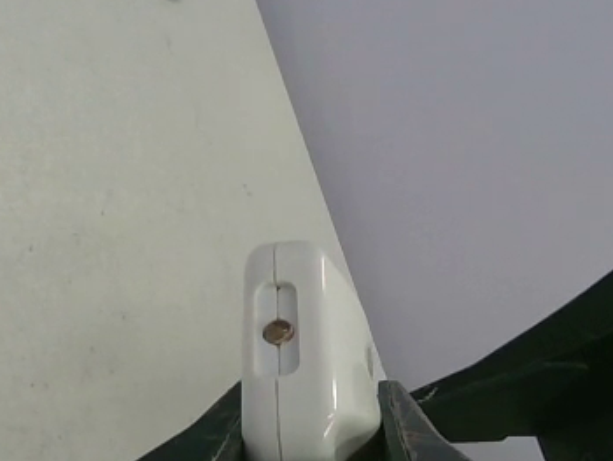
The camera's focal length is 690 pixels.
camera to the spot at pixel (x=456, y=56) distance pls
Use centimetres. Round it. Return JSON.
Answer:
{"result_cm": 79}
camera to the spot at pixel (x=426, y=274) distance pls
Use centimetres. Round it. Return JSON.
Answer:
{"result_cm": 80}
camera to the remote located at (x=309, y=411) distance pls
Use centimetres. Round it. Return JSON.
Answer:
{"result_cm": 11}
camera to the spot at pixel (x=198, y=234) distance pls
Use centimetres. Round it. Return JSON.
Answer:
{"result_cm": 54}
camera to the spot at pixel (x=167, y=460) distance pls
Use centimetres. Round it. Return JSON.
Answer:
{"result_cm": 9}
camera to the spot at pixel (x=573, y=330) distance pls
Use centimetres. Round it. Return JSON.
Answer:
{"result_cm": 20}
